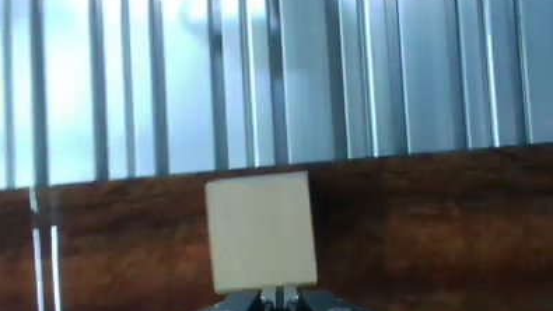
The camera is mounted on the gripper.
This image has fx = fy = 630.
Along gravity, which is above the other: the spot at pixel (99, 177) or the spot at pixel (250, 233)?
spot at pixel (250, 233)
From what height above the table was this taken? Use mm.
413
